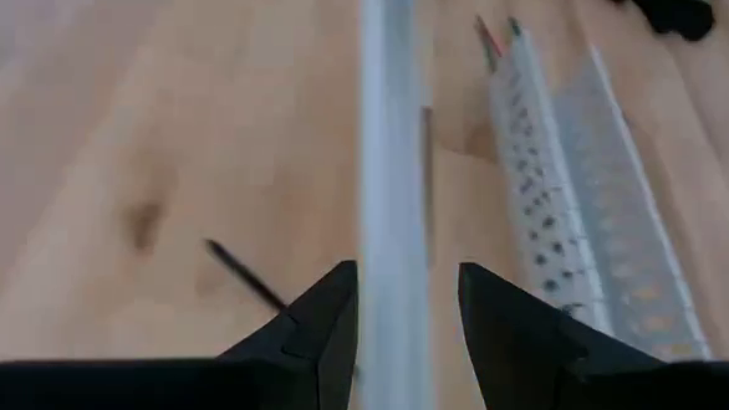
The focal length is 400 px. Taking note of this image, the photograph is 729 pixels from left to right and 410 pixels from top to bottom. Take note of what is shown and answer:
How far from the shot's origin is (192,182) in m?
0.201

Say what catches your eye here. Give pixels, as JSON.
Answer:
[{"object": "cover", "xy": [392, 173]}]

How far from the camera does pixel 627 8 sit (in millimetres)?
384

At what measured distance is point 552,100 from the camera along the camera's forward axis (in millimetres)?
286

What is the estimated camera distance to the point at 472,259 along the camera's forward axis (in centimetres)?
21.2

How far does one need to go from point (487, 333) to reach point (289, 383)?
53 mm

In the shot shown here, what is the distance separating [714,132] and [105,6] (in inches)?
17.66

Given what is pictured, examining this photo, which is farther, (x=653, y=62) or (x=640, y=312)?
(x=653, y=62)

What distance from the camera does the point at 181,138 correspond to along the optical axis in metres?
0.212

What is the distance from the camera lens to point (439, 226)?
21.8cm

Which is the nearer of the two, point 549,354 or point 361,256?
point 549,354

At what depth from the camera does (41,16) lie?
0.230 metres

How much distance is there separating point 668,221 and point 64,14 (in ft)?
1.283

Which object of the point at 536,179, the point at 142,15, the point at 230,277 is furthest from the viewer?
the point at 142,15

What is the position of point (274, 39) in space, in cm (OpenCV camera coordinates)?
(-5.8, -10.7, 26.2)

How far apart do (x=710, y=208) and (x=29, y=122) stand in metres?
0.413

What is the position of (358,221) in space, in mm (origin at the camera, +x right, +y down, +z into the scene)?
(-3, 9, 209)

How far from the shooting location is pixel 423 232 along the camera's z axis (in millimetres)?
212
